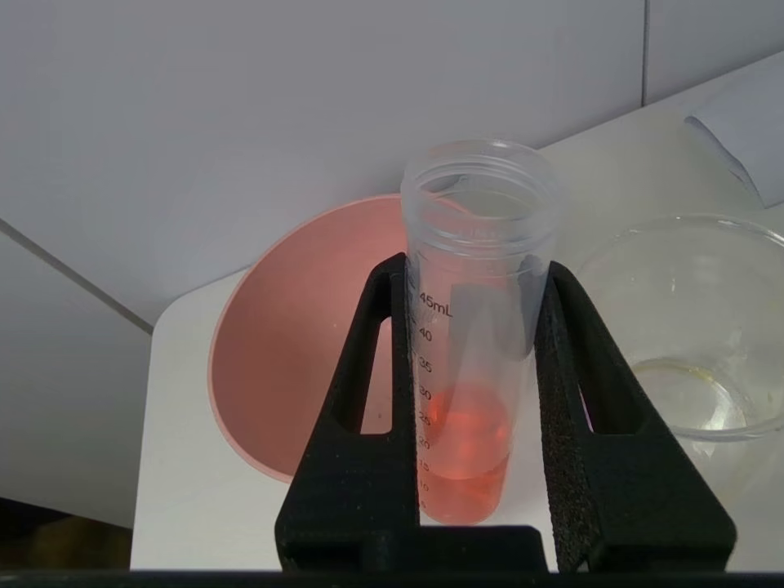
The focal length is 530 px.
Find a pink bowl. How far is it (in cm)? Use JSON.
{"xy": [287, 313], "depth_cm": 29.4}
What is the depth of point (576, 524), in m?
0.07
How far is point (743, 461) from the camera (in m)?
0.23
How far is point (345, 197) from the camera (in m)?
0.36
